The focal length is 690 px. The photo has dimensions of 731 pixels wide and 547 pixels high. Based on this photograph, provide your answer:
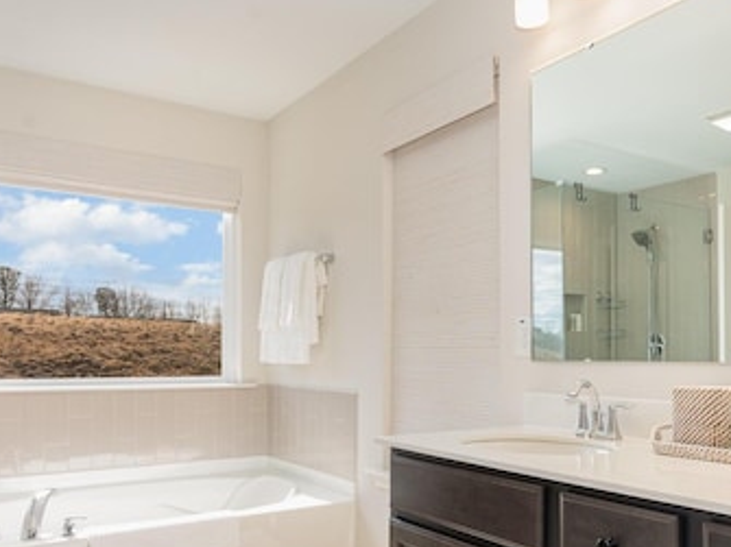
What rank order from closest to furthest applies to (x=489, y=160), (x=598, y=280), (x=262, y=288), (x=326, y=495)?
(x=598, y=280) < (x=489, y=160) < (x=326, y=495) < (x=262, y=288)

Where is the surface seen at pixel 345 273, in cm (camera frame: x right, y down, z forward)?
(-8, 1, 333)

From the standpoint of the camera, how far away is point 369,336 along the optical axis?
10.2ft

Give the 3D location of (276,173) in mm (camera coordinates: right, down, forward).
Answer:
(-499, -571, 4214)

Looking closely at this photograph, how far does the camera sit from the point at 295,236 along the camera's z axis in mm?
3884

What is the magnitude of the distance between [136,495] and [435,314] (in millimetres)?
1941

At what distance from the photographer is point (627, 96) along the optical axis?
192 centimetres

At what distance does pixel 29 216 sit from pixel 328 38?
1.84 metres

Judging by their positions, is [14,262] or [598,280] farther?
[14,262]

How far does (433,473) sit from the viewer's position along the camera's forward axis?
1695mm

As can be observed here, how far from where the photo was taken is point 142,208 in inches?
161

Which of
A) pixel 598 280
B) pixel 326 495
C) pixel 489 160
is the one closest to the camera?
pixel 598 280

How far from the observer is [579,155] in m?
2.03

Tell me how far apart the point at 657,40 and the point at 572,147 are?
0.37 meters

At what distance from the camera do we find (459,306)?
256 cm

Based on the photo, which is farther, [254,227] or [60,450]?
[254,227]

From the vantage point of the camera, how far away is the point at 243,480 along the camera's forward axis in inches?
149

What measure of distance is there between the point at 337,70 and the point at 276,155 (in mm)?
860

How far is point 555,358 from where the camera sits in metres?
2.08

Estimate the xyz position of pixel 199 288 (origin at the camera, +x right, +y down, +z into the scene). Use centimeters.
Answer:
(-94, 10, 419)

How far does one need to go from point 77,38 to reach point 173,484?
2188mm

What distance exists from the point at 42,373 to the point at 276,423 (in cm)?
121

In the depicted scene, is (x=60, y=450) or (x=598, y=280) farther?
(x=60, y=450)
